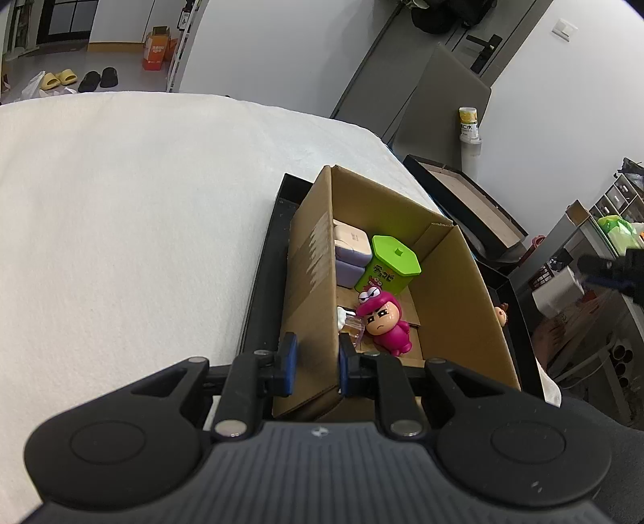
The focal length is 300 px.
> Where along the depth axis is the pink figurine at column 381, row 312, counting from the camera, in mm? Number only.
245
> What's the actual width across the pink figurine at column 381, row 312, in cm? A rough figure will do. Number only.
3
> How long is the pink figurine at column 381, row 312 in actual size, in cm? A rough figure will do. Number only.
6
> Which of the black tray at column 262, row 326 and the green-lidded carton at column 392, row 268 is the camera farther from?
green-lidded carton
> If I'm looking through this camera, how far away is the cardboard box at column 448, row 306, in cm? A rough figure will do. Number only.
27
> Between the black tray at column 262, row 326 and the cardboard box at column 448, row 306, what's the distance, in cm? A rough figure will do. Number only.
17
